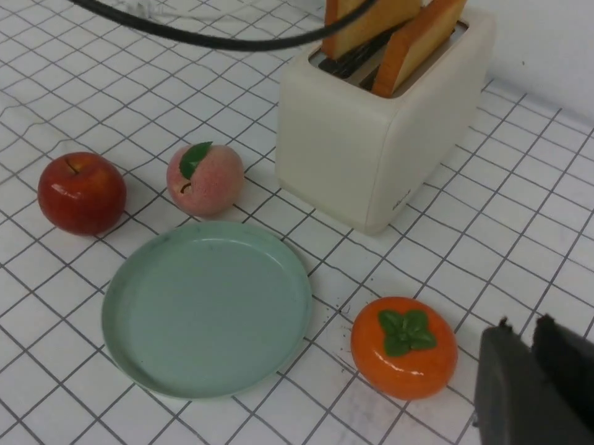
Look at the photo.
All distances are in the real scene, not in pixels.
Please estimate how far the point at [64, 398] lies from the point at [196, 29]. They're about 21.2 inches apart.
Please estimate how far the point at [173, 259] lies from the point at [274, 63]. They're about 13.2 inches apart.
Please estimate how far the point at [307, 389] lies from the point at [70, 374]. They're about 8.0 inches apart.
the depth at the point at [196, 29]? 31.6 inches.
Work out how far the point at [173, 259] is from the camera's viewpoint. That's 21.8 inches.
